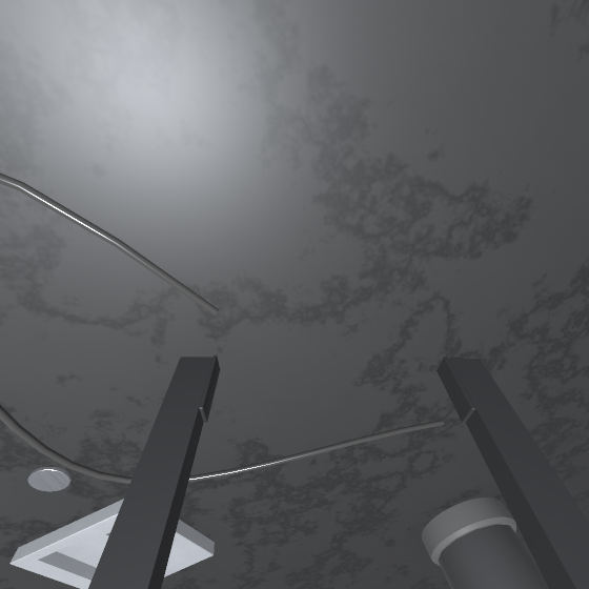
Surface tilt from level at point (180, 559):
0 degrees
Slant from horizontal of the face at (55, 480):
0 degrees
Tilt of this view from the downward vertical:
29 degrees
